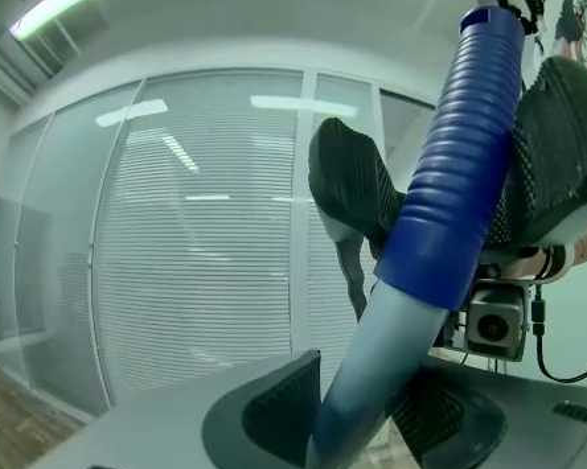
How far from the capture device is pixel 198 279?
3.358 feet

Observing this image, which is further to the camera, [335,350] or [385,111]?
[385,111]

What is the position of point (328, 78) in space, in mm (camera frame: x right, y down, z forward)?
(192, -1145, 1260)

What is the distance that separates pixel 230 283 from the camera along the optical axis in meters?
1.018

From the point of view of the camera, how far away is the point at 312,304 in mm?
991

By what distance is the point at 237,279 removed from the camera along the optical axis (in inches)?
40.22

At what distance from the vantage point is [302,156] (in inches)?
44.55

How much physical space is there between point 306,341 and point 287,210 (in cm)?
69.7

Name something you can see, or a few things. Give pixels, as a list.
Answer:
- mop handle (440,219)

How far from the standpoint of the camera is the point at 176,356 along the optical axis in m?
0.948

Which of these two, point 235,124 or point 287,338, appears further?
point 235,124

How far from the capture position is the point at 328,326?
0.967 metres

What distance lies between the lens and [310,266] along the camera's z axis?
3.375 feet

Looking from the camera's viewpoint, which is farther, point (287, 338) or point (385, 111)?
point (385, 111)

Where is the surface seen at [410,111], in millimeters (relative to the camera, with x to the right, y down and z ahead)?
(911, -1069, 1344)

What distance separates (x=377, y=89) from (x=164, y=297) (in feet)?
6.306

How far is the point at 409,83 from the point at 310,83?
82.8cm

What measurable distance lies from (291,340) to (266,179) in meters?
0.870
